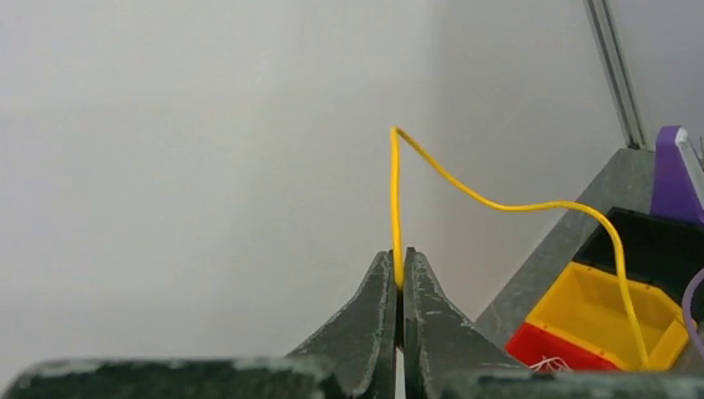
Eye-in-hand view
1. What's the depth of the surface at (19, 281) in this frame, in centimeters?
Somewhere near 55.0 cm.
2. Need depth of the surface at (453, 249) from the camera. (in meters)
Roughly 0.836 m.
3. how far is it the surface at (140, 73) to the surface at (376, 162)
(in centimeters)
30.8 cm or so.
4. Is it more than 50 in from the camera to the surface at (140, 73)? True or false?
false
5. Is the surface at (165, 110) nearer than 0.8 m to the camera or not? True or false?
true
